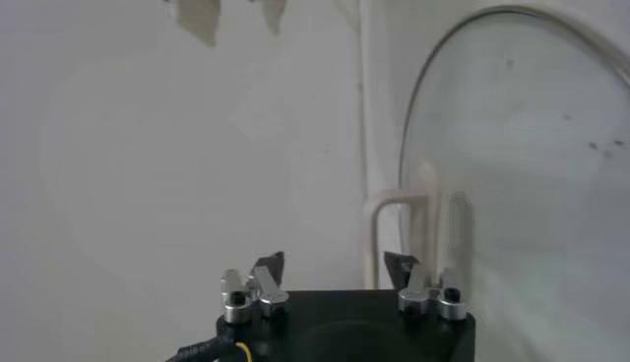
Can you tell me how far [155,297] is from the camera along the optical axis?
623mm

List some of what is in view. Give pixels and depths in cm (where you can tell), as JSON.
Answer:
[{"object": "handle", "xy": [372, 231]}, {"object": "cover", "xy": [522, 167], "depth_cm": 15.8}]

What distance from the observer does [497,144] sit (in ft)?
0.58

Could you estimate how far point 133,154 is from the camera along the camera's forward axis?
567mm

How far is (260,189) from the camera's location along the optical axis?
0.60 metres

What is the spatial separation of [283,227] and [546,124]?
1.675ft

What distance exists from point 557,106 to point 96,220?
678mm

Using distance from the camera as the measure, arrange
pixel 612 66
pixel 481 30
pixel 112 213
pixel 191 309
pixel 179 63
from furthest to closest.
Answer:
pixel 191 309, pixel 112 213, pixel 179 63, pixel 481 30, pixel 612 66

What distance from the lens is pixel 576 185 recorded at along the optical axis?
12.8 cm

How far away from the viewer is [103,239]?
593 mm

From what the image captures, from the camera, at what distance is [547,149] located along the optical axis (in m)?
0.14

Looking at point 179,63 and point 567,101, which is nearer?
point 567,101

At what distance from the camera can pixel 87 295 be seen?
61.1cm

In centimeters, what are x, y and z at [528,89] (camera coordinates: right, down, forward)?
(9.9, -4.5, 15.0)

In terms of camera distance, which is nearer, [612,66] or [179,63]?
[612,66]

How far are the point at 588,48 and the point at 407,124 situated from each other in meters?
0.20

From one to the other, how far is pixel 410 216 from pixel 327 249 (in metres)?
0.41

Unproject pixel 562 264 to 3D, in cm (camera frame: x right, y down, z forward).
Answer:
(10.6, 3.3, 13.8)
